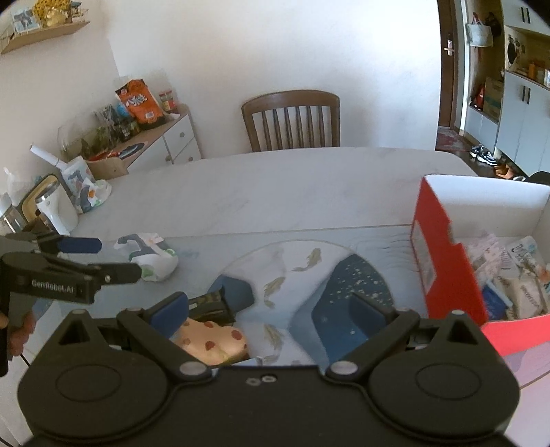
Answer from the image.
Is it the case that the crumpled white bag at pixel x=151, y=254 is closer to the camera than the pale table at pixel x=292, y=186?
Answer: Yes.
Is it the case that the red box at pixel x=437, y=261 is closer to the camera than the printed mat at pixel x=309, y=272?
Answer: Yes.
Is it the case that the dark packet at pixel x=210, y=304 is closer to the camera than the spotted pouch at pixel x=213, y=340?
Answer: No.
